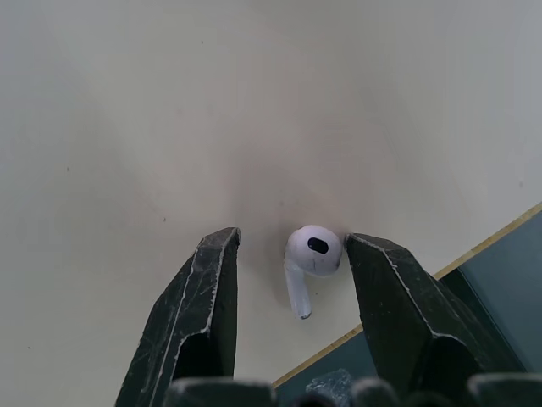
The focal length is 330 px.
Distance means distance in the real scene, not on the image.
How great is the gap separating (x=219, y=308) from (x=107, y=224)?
0.208 ft

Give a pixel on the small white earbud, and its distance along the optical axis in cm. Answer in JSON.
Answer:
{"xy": [312, 251], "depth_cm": 9.7}

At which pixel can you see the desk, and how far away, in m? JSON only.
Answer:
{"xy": [128, 127], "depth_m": 0.103}

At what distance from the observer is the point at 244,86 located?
0.329 feet

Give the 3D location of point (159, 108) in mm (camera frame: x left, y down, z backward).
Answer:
(36, -30, -102)

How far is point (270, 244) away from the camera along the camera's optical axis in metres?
0.11

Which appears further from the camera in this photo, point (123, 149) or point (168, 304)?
point (123, 149)

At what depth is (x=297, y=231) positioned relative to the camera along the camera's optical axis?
4.22 inches

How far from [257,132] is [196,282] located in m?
0.05

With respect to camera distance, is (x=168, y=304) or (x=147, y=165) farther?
(x=147, y=165)

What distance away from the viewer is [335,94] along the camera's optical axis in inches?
3.95

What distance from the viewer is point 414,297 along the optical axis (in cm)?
6.5

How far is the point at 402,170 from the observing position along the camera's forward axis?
4.12 inches

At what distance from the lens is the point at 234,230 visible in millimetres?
90

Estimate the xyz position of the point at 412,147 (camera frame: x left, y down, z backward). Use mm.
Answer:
(-43, -18, -103)

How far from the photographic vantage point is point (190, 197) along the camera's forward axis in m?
0.11

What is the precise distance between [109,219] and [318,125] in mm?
75

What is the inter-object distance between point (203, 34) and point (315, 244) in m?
0.07
